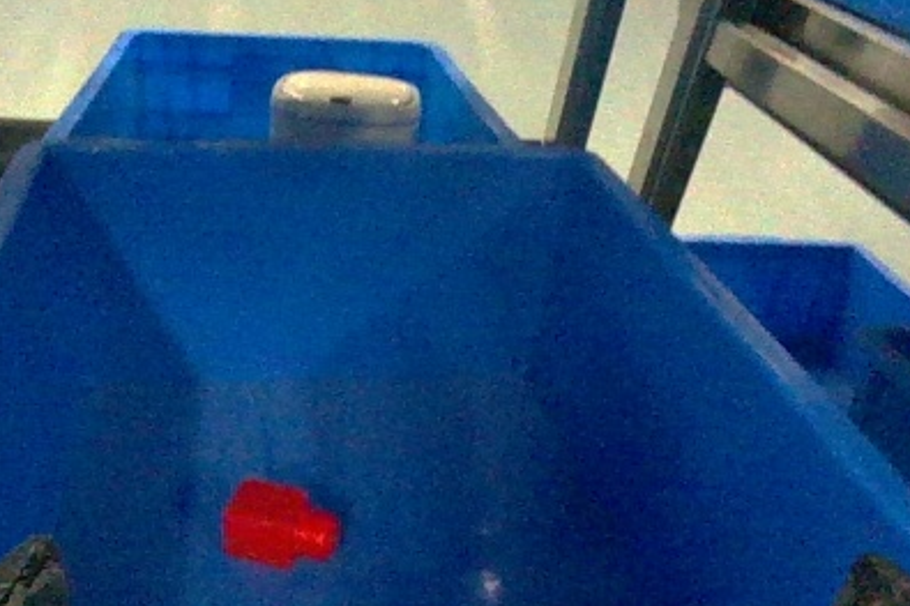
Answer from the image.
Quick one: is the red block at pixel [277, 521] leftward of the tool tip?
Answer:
Yes
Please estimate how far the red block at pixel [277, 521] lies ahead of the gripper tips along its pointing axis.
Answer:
About 304 mm.
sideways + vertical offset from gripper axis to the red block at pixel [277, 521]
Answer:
60 mm left and 248 mm down.
